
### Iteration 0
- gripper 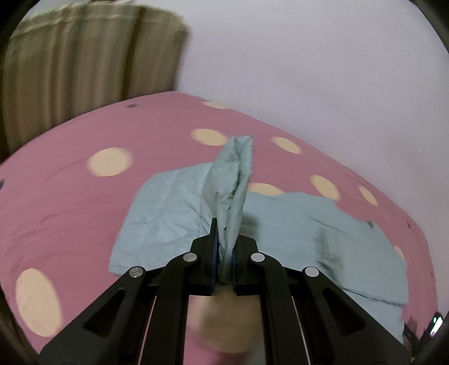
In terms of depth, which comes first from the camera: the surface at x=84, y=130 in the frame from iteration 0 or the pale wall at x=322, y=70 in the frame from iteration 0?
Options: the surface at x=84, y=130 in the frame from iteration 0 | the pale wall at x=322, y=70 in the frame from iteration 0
the surface at x=84, y=130 in the frame from iteration 0

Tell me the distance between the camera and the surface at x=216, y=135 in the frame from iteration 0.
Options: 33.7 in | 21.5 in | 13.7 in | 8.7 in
21.5 in


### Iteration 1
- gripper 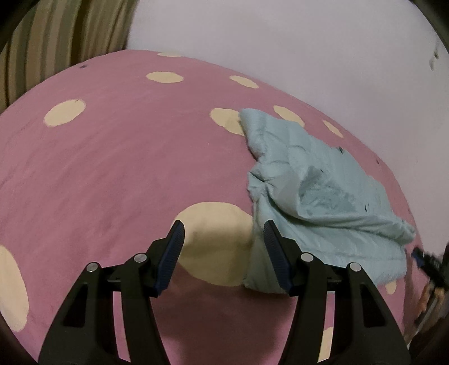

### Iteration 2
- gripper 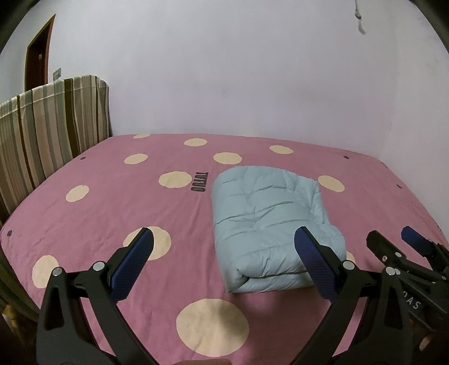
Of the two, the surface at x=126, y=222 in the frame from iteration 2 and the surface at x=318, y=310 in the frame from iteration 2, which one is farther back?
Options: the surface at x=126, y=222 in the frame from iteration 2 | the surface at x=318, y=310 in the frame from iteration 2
the surface at x=126, y=222 in the frame from iteration 2

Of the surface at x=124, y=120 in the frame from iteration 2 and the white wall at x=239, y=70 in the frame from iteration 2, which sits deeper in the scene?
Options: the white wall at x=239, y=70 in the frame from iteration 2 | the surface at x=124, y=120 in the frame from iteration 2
the surface at x=124, y=120 in the frame from iteration 2

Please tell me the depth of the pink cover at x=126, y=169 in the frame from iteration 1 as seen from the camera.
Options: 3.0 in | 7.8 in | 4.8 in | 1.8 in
7.8 in

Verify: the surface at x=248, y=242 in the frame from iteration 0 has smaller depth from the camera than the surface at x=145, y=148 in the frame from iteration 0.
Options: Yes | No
Yes

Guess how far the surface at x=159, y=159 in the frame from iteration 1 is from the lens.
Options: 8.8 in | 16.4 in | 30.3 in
8.8 in

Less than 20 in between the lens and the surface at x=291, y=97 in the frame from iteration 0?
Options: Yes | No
No

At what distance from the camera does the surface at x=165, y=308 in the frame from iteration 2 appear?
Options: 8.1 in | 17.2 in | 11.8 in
8.1 in

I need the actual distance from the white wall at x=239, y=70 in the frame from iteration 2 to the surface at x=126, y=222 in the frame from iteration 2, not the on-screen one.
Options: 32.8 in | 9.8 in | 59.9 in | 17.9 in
32.8 in

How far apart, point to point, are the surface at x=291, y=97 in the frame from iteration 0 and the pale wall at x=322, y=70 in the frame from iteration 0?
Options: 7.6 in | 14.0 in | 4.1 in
7.6 in

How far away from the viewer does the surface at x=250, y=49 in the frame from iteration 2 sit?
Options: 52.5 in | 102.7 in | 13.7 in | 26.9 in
26.9 in

